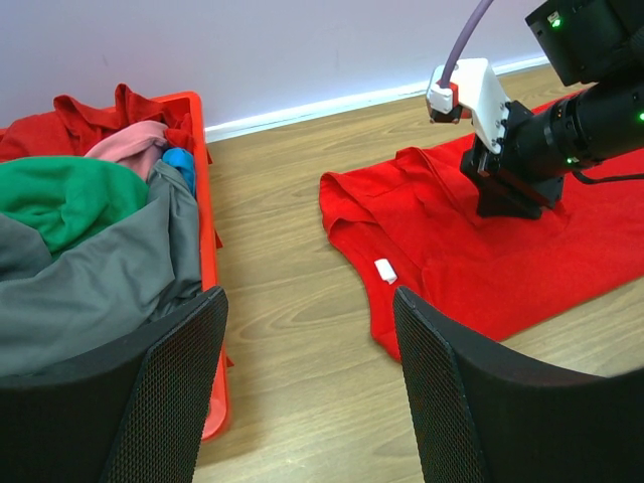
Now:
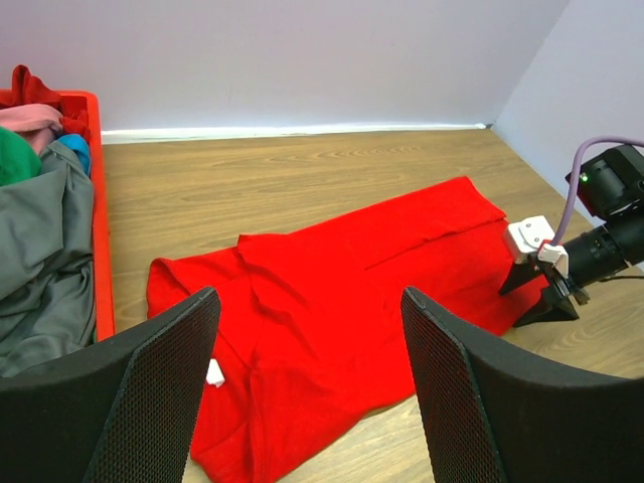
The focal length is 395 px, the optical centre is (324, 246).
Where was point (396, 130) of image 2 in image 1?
hidden
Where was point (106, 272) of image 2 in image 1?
hidden
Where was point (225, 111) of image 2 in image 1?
[334, 80]
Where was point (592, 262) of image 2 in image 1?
moved
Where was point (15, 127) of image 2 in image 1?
[121, 153]
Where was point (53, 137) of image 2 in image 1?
[160, 153]
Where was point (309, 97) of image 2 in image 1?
[432, 43]
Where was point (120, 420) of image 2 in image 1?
on the gripper
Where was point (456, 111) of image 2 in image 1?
out of view
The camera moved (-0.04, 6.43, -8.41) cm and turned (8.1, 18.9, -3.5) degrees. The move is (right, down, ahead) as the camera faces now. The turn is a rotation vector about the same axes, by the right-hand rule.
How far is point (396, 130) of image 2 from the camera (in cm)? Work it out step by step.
Match in image 1: hidden, so can't triangulate
Estimated depth ≈ 84.7 cm
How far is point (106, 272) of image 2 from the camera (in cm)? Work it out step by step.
Match in image 1: hidden, so can't triangulate
Estimated depth ≈ 37.3 cm
